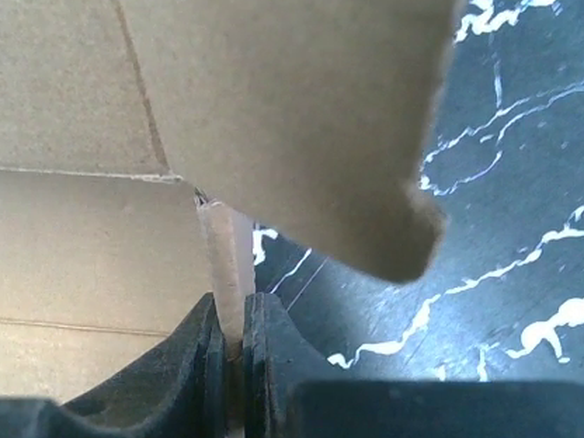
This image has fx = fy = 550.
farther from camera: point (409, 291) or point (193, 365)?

Point (409, 291)

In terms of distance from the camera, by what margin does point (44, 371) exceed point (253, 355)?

77 millimeters

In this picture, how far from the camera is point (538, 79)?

215 millimeters

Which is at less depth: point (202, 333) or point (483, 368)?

Point (202, 333)

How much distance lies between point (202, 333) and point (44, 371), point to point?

107 millimeters

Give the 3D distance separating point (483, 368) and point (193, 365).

132 millimeters

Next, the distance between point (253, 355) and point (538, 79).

167 millimeters

